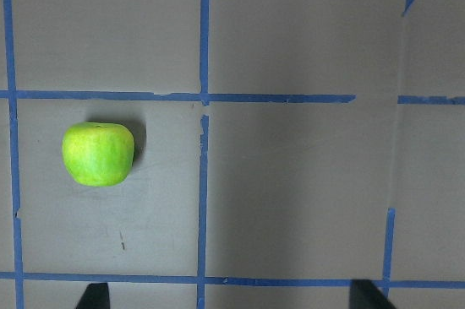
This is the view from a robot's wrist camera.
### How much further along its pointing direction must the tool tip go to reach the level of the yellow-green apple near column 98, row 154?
Around 26.4 centimetres forward.

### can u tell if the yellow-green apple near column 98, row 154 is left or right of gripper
Left.

